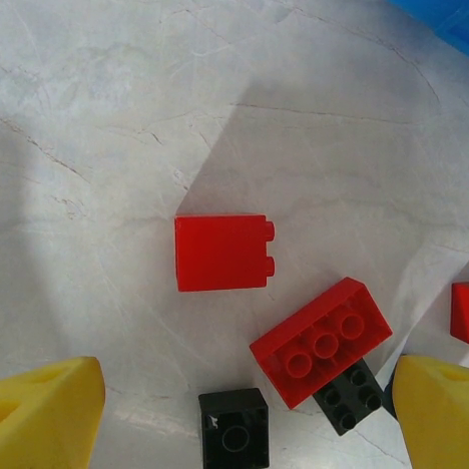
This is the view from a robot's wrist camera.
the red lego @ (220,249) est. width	1.5 inches
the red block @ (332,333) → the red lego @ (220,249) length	2.9 inches
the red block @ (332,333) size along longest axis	2.5 inches
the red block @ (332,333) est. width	1.4 inches
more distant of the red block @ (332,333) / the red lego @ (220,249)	The red block
